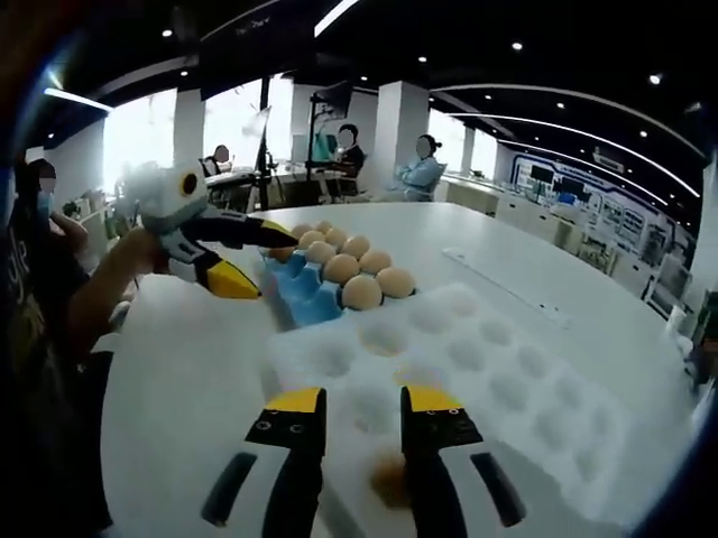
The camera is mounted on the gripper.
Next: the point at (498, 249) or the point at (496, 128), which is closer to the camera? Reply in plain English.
The point at (498, 249) is nearer.
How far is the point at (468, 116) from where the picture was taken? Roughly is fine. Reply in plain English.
That's 505 cm.
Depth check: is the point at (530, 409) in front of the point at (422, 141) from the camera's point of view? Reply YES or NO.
YES
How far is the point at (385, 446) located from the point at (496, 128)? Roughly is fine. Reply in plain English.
Roughly 810 cm.
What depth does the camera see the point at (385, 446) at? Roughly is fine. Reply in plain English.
Looks like 11 cm.
